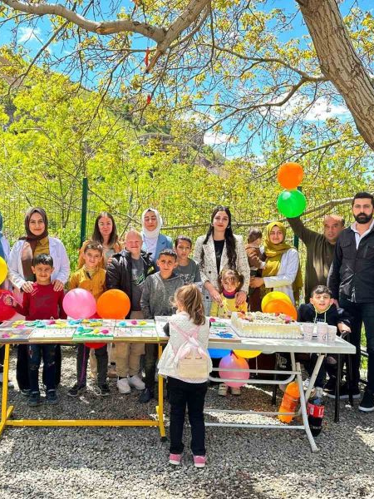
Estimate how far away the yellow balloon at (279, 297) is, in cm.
446.9
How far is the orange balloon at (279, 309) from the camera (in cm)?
438.7
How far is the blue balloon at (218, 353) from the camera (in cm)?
421.5
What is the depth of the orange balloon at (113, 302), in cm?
429.3
